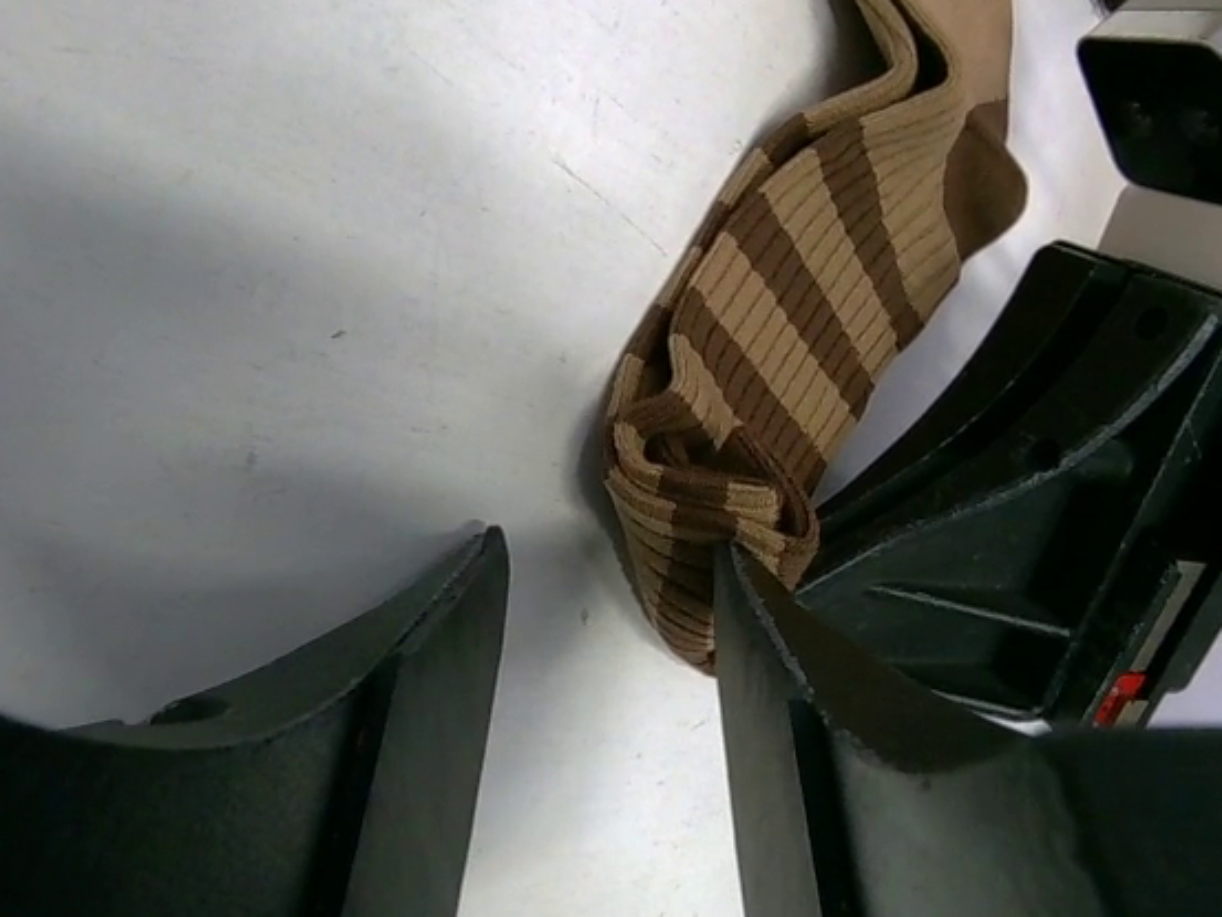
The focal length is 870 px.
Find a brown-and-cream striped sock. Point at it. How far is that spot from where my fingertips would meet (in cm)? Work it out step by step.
Where the fingertips would meet: pixel (607, 557), depth: about 14.9 cm
Brown-and-cream striped sock: pixel (818, 261), depth: about 18.8 cm
Ahead = object depth - fingertip depth = 18.8 - 14.9 = 3.9 cm
Right of the fingertips: about 4.4 cm
Down from the fingertips: about -5.9 cm
Distance = sqrt(ahead^2 + right^2 + down^2) = sqrt(3.9^2 + 4.4^2 + (-5.9)^2) = 8.3 cm
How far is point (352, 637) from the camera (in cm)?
9.7
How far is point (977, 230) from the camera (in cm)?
23.0
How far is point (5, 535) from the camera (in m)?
0.099
